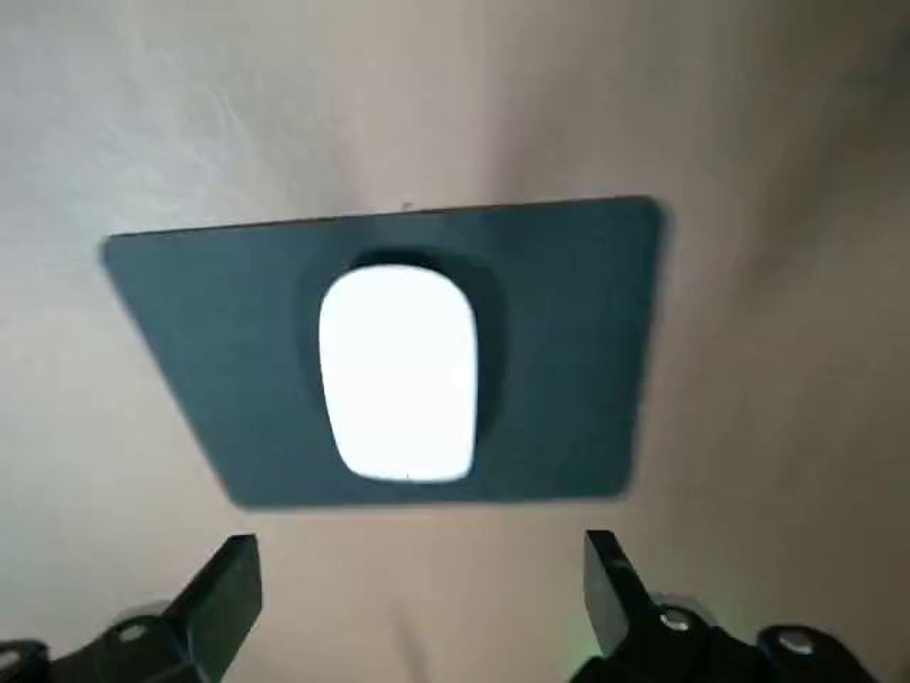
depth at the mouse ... 188 millimetres
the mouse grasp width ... 57 millimetres
